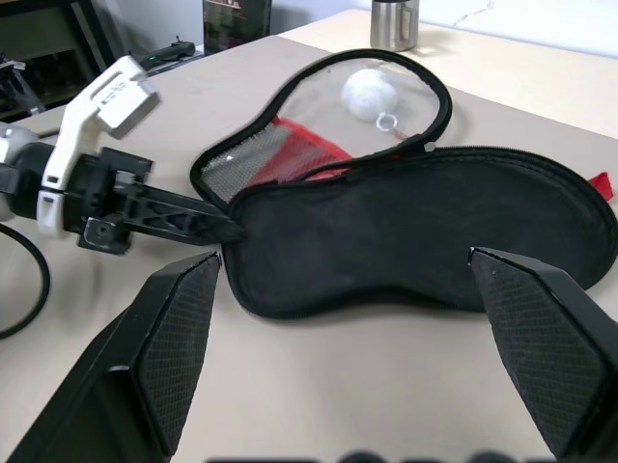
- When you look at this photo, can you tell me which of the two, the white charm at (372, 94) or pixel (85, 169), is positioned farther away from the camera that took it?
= white charm at (372, 94)
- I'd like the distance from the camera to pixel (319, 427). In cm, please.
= 19.2
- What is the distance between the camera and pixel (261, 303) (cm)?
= 24.8
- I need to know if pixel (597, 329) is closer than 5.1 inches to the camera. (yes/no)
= yes
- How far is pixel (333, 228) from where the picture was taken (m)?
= 0.285
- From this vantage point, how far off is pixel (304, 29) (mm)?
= 729
